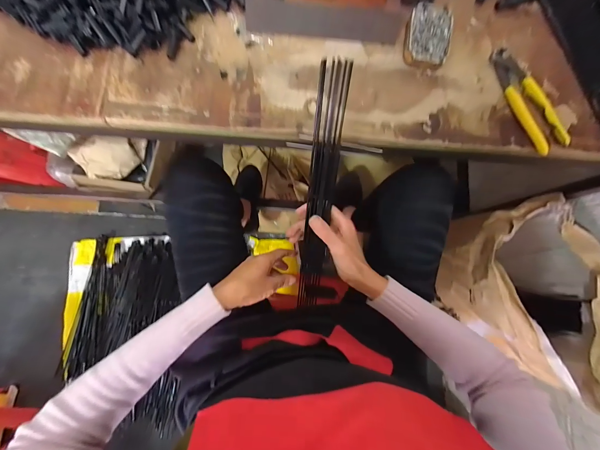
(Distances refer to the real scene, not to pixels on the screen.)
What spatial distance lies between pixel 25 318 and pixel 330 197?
125.6cm

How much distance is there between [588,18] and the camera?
15.70 inches

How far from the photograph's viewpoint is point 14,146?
737mm

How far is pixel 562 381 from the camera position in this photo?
46.3 centimetres

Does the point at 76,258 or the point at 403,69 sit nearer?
the point at 403,69

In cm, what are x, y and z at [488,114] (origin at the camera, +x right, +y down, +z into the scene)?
(27.4, -16.0, 39.8)

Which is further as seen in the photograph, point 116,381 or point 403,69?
point 403,69

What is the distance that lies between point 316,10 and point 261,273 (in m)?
0.392

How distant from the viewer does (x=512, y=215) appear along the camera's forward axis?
1.841 feet

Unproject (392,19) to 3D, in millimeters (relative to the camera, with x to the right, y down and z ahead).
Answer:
(138, -305, 406)

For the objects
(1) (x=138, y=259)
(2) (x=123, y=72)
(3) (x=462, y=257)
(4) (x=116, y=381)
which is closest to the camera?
(4) (x=116, y=381)

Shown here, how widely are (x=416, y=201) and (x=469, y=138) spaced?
0.111 m

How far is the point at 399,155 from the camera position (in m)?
1.036

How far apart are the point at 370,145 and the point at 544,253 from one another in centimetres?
55.4

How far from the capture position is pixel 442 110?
396 mm

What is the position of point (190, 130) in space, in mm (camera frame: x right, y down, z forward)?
(-148, -128, 370)

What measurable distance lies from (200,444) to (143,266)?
87.3 cm

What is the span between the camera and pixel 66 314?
975 millimetres

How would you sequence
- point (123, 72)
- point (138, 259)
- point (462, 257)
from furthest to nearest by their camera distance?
point (138, 259)
point (462, 257)
point (123, 72)

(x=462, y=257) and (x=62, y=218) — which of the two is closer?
(x=462, y=257)

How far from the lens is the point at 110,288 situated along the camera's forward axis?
39.38 inches

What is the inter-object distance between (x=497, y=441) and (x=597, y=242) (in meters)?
0.504

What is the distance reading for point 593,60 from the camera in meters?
0.384
